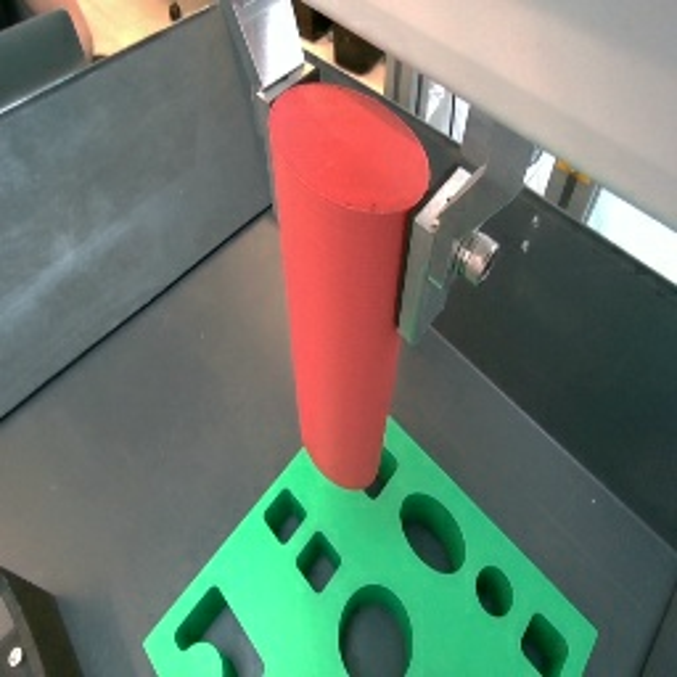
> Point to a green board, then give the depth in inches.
(265, 569), 12.5 inches
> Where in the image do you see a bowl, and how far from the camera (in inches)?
Bowl not visible.
